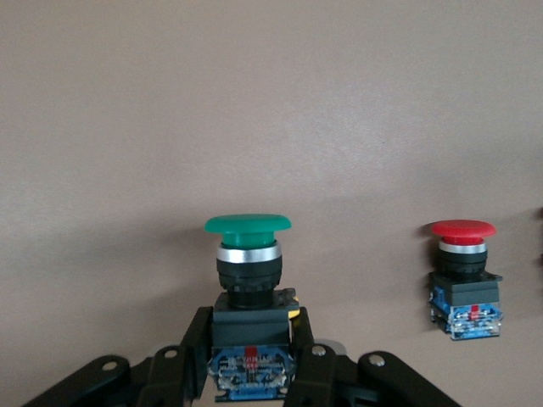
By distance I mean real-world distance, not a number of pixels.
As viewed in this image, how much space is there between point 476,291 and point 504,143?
0.11 metres

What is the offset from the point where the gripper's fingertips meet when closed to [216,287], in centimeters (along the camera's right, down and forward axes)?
(-3.0, 0.0, 7.4)

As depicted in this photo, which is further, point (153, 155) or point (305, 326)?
point (153, 155)

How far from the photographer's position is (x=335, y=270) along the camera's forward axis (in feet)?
0.78

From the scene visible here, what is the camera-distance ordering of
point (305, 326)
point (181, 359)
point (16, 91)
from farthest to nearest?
point (16, 91), point (305, 326), point (181, 359)

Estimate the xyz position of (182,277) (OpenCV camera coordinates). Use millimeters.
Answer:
(-65, 53, 237)

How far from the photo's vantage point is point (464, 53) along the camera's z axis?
0.23m

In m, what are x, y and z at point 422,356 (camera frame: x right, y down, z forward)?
(0.112, 0.114, 0.245)

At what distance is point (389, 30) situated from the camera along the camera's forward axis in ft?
0.76

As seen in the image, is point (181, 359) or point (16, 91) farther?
point (16, 91)

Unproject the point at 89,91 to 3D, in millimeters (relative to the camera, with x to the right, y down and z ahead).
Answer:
(-128, -79, 227)

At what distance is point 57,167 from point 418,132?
0.847 ft

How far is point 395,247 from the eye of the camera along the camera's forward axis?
0.24 meters

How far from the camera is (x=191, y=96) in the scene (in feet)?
0.75

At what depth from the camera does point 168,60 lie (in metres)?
0.23

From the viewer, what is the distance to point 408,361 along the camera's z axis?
0.24 meters

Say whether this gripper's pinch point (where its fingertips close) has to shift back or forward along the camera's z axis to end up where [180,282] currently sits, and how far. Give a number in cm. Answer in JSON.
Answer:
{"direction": "forward", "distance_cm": 7.3}

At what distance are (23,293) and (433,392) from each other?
26.6 centimetres

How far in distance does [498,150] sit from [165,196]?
0.24 metres

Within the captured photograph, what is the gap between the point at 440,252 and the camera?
0.744ft

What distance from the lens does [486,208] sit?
0.24 metres

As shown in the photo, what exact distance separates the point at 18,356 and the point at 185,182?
0.17 m

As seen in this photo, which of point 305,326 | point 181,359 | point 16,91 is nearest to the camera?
point 181,359

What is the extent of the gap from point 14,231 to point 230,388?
199mm

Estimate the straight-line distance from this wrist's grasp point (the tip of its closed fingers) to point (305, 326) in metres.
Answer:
0.04

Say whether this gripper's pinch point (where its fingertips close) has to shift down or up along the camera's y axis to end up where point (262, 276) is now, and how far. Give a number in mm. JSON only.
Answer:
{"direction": "up", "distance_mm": 29}
